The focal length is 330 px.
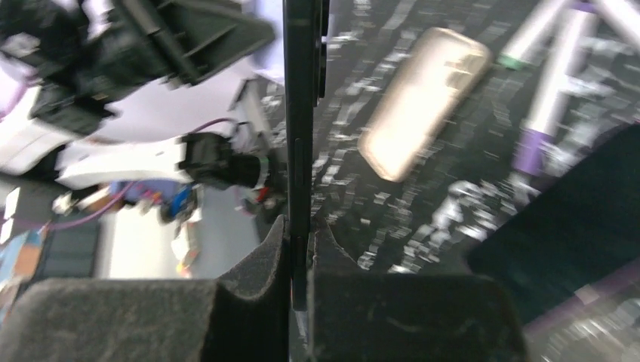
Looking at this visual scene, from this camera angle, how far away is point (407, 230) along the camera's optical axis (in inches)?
12.79

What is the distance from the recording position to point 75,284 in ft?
0.111

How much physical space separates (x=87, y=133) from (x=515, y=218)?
1.443ft

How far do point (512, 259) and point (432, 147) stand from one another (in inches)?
4.87

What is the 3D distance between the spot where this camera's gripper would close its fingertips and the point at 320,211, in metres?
0.303

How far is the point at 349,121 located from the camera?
1.411ft

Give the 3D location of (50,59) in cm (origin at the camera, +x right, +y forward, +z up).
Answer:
(-23.0, 27.5, 10.6)

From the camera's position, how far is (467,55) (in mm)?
298

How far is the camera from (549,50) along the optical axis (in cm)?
24.4

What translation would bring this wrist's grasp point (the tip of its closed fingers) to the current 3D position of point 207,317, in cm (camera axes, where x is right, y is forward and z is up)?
(-0.4, -11.4, 0.3)

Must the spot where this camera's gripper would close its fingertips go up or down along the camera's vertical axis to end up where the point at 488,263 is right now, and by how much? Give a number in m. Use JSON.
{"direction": "down", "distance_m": 0.043}

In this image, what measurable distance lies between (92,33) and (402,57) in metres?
0.308

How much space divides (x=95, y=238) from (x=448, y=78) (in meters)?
2.665

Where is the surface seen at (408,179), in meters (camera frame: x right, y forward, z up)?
(0.090, 0.333, 0.005)

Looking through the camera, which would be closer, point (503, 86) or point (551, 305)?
point (551, 305)

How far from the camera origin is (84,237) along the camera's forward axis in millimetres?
2255

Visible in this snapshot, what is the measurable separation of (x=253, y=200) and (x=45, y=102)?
351 millimetres

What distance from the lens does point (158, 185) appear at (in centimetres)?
105.6

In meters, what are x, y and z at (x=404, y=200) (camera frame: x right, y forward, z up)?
(0.086, 0.333, -0.017)

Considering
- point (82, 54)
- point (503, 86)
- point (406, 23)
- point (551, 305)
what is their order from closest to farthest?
point (551, 305)
point (503, 86)
point (82, 54)
point (406, 23)

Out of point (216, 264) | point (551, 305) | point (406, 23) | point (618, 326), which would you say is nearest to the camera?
point (618, 326)

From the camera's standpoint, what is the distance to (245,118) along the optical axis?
751 millimetres

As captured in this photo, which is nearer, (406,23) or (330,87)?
(406,23)

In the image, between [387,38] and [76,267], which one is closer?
[387,38]

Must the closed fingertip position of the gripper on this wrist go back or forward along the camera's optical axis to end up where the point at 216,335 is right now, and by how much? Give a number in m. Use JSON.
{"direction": "back", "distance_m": 0.111}

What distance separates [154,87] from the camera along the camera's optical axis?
727 mm

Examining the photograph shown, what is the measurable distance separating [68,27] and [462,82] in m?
0.344
